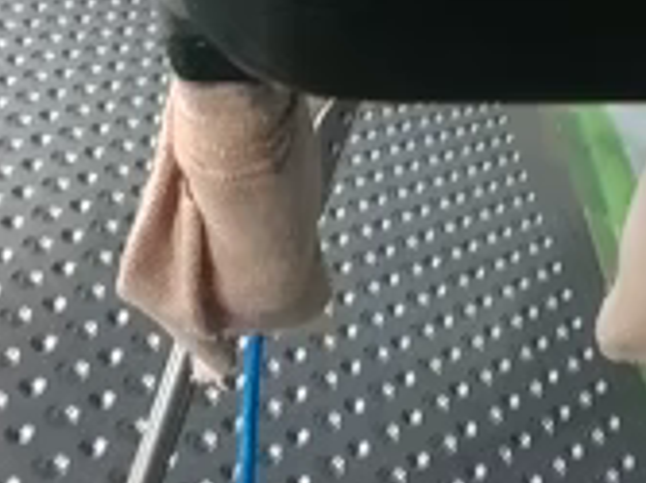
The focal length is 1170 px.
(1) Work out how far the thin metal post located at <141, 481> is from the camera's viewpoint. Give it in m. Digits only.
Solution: 0.273
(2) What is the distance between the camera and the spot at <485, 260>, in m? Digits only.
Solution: 0.492
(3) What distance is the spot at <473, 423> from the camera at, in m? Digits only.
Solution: 0.397
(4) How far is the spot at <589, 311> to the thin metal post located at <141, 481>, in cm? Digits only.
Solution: 26.2
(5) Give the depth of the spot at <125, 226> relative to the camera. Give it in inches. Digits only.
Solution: 16.9
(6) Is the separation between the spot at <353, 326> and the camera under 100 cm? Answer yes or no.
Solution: yes
